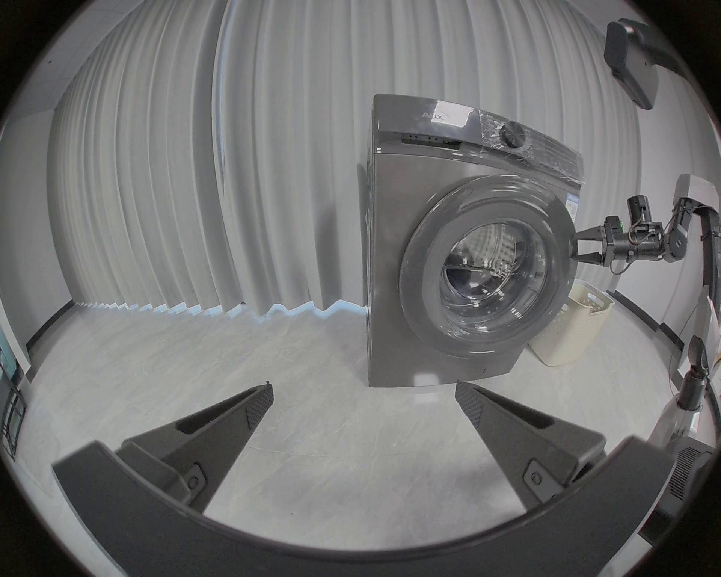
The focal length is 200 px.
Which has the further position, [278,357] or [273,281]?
[273,281]

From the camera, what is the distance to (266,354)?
2.631 ft

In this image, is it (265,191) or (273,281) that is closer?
(265,191)

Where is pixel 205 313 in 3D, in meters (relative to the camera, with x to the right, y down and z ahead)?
(-1.006, 0.167, 1.059)

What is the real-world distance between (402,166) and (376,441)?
714 mm

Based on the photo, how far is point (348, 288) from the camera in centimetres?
107.0

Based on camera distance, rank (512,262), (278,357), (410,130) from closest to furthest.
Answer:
(410,130), (512,262), (278,357)

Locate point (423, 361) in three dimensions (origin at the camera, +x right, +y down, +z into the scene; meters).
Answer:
(0.203, 0.235, 0.582)

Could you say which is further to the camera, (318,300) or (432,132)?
(318,300)

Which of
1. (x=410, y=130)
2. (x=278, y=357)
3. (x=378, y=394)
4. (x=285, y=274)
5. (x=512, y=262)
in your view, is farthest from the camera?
(x=285, y=274)

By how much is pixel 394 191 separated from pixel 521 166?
30.1cm

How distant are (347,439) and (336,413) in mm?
99

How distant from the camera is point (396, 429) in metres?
0.526

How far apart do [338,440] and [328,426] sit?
0.194 feet

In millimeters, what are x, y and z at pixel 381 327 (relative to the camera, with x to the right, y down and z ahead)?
(58, 104, 511)

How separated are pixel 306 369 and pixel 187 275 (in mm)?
984

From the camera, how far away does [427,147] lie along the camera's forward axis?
0.308 meters

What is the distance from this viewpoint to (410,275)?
40.2 centimetres

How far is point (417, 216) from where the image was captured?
37.9 cm

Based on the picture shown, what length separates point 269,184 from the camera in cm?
76.1

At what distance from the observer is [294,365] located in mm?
761

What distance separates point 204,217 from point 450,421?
1.371 metres

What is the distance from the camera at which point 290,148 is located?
0.724m
